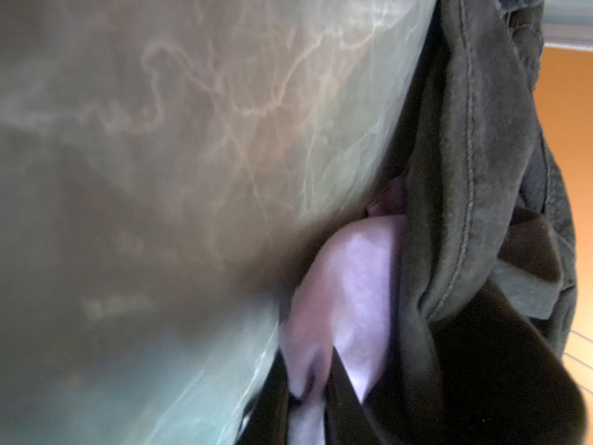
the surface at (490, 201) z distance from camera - 10 centimetres
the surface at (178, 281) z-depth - 7 centimetres
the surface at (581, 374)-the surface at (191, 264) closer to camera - The surface at (191, 264)
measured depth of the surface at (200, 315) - 8 centimetres
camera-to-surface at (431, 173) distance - 11 centimetres
